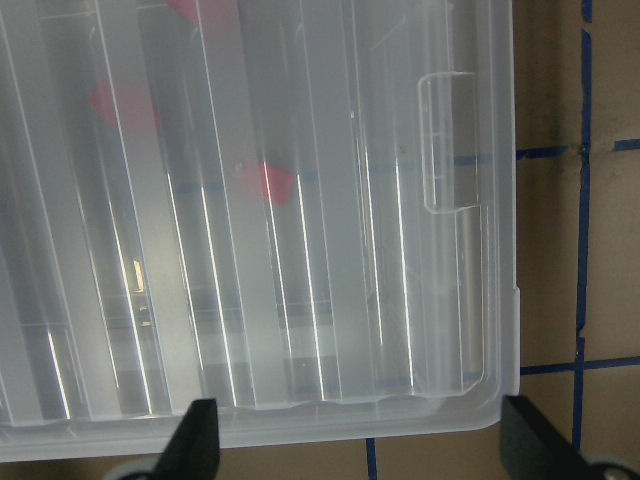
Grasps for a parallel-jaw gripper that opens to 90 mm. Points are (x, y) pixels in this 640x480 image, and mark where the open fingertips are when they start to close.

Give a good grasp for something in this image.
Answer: [[52, 374], [98, 362]]

